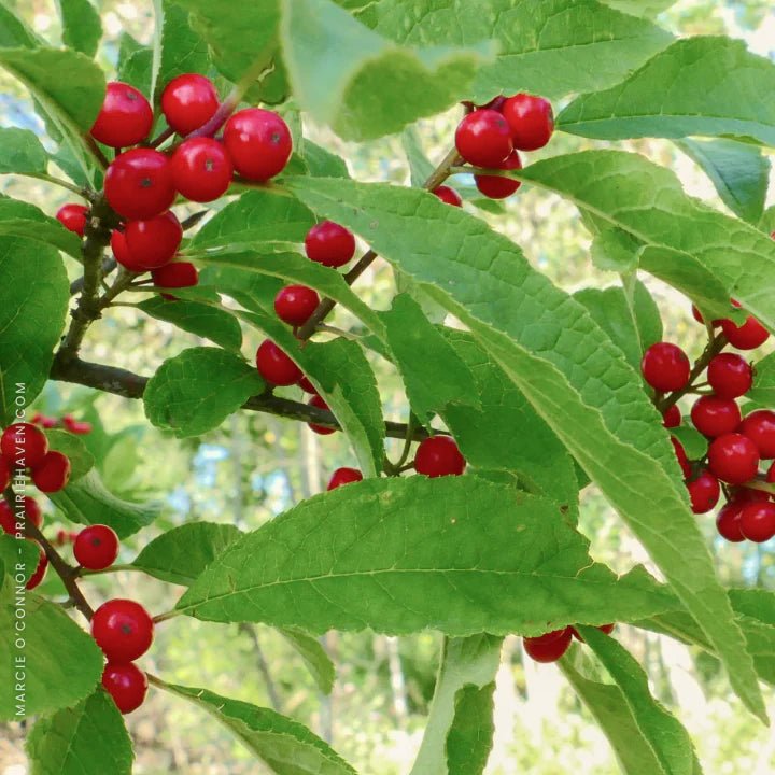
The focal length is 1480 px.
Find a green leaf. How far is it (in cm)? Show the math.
Pixel: (571, 354)
Edges: (394, 186), (760, 716)
Span in the image = sqrt((760 - 394)**2 + (716 - 186)**2) = 644 px
True span ~ 6.8 cm
Distance from the camera = focal length * true span / span in the image = 1480 * 6.8 / 644 = 15.6 cm
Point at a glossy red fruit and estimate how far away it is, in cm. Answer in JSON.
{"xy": [257, 143], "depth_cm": 15.8}
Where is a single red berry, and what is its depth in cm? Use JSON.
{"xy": [140, 184], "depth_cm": 16.3}
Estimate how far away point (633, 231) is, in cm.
18.5
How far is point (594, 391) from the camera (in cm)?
15.6
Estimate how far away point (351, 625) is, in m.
0.178
